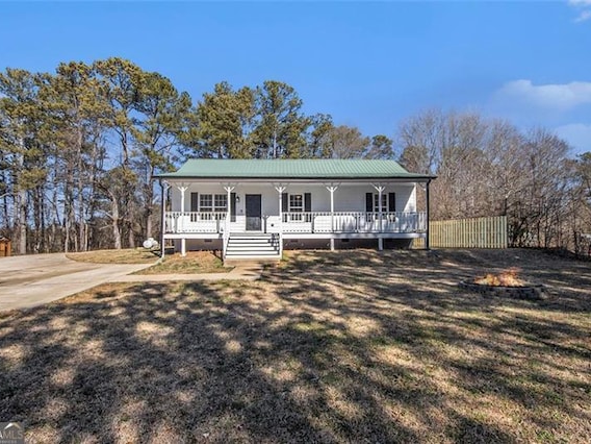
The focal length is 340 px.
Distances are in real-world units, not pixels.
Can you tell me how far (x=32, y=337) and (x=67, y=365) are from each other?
139 cm

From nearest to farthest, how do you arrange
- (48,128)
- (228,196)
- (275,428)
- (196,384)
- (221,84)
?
1. (275,428)
2. (196,384)
3. (228,196)
4. (48,128)
5. (221,84)

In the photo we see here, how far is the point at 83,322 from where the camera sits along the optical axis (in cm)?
529

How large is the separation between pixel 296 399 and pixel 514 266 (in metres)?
11.4

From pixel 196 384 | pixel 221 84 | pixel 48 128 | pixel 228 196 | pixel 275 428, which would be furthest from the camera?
pixel 221 84

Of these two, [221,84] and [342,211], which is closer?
[342,211]

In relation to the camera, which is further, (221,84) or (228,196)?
(221,84)

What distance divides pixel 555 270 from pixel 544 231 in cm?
790

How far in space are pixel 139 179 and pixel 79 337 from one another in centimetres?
2592

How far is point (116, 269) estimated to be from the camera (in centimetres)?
1288

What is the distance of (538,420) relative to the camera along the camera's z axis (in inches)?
103

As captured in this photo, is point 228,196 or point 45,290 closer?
point 45,290

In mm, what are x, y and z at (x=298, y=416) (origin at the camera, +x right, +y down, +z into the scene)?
(20, 1525, 2711)

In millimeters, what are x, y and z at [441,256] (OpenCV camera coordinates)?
(5881, 1402, 13938)

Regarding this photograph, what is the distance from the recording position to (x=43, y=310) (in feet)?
20.0

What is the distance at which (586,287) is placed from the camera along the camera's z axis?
7.61m

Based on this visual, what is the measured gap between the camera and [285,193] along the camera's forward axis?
1786cm

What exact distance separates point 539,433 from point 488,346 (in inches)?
69.5

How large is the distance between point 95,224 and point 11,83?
12491 millimetres

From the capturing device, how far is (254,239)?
15101mm

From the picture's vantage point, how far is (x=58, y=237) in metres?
32.4

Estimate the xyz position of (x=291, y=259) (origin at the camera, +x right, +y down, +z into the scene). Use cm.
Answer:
(-15, 144, 1350)

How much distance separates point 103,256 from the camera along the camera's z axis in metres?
17.5
